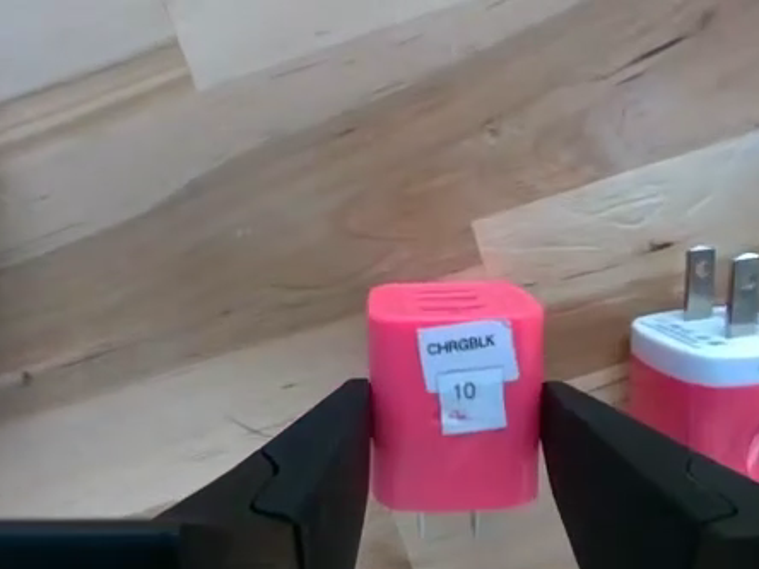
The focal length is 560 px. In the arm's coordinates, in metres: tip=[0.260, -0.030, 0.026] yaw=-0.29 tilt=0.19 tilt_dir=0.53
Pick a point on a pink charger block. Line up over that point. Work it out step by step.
Pink charger block: at (457, 393)
Where the gripper would land: (451, 408)
Gap right in the picture ~ -0.001 m
Gap up in the picture ~ 0.007 m
Picture right, in the arm's axes = (cos(yaw), sin(yaw)) = (cos(-0.29), sin(-0.29)) = (0.958, -0.286)
Picture up, in the arm's axes = (-sin(yaw), cos(yaw)) = (0.286, 0.958)
Move = gap right * picture right + gap up * picture up = -0.001 * (0.958, -0.286) + 0.007 * (0.286, 0.958) = (0.001, 0.007) m
New position = tip + move = (0.260, -0.030) + (0.001, 0.007) = (0.261, -0.023) m
Distance to move = sqrt(0.001**2 + 0.007**2) = 0.007 m
Lined up to begin with (within 0.02 m)? 0.007 < 0.02, so yes
